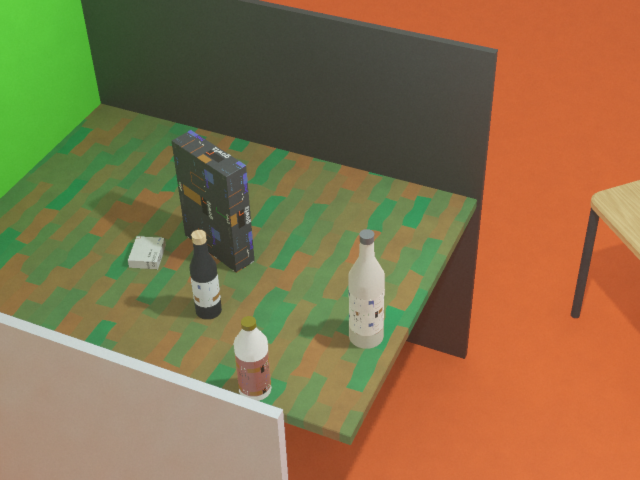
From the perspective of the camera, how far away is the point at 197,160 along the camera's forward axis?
2.367 m

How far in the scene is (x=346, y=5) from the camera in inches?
183.38

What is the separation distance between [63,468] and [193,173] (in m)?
0.727

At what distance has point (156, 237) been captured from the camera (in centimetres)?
256.4

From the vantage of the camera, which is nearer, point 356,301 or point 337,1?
point 356,301

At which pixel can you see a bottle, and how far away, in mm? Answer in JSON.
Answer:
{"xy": [366, 296], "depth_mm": 2202}

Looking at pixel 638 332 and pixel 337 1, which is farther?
pixel 337 1

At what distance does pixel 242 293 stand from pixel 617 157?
1880mm

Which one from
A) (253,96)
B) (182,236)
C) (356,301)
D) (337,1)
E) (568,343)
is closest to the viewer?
(356,301)

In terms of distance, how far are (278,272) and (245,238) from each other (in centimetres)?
11.7

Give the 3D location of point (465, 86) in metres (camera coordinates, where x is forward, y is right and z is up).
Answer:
(2.483, 0.344, 0.363)

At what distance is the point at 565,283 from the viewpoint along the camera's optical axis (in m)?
3.306

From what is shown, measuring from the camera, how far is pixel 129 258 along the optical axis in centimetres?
251.0

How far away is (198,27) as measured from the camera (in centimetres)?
271.6

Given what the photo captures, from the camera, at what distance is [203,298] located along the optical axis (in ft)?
7.682

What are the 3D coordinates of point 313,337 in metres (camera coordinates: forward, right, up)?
(2.337, -0.014, -0.217)

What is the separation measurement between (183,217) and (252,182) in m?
0.268

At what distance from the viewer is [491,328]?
3.169 meters
